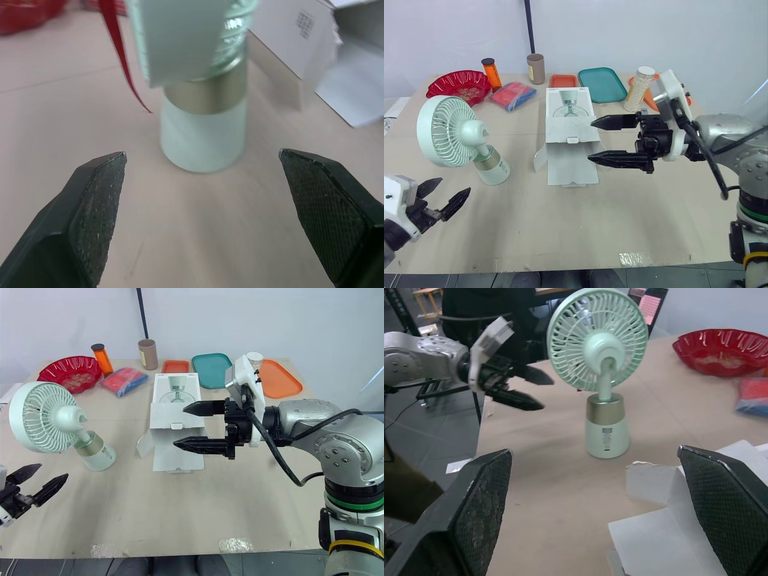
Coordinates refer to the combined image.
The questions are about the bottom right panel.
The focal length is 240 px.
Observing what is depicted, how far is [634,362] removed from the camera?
1.093 ft

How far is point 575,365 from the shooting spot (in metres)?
0.322

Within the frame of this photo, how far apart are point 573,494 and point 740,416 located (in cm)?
33.6

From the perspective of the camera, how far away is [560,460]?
394 millimetres

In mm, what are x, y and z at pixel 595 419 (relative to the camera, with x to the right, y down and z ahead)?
(27, -19, 352)

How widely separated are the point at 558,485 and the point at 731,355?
549 mm

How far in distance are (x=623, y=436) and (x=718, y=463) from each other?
0.982 ft

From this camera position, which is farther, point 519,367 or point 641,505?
point 519,367

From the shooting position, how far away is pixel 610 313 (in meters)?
0.288

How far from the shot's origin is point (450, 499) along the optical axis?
0.204 ft

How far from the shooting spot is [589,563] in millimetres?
268

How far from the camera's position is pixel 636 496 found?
322 millimetres

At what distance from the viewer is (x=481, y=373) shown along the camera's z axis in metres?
0.321

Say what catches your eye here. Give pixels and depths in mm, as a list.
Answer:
- red scalloped bowl (720, 354): 598 mm

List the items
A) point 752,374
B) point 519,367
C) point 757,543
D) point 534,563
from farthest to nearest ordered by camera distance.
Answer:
1. point 752,374
2. point 519,367
3. point 534,563
4. point 757,543

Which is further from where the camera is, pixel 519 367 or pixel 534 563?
pixel 519 367

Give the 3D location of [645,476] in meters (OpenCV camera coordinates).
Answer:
(0.084, 0.055, 0.286)

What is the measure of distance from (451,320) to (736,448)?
1.354 m
